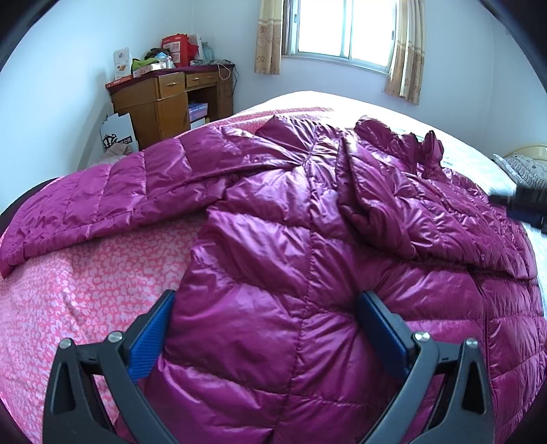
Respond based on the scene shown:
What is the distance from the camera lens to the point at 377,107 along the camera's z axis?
887 mm

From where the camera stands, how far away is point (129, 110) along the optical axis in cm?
108.3

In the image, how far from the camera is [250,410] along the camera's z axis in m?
0.064

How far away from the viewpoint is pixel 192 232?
140mm

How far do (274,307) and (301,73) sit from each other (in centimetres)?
216.9

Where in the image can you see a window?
(342,30)

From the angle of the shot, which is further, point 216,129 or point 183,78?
point 183,78

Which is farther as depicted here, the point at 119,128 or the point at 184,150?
the point at 119,128

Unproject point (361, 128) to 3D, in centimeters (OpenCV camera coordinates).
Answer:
(15.7, -17.4, 29.6)

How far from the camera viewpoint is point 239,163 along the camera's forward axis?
0.170 meters

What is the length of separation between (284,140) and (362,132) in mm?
166

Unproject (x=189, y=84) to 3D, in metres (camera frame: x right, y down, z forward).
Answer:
(-0.602, -1.143, 1.232)

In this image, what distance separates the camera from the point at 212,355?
0.259 feet

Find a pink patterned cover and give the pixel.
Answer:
(85, 290)

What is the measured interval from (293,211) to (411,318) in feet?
0.334

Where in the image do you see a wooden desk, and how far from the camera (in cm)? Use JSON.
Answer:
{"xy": [170, 99], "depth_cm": 111.0}

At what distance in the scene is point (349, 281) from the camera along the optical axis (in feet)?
0.358

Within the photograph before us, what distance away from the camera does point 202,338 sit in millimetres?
83

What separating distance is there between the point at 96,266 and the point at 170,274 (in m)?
0.064

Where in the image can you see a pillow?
(527, 167)

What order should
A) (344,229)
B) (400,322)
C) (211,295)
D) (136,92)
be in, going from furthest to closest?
(136,92) > (344,229) > (211,295) > (400,322)
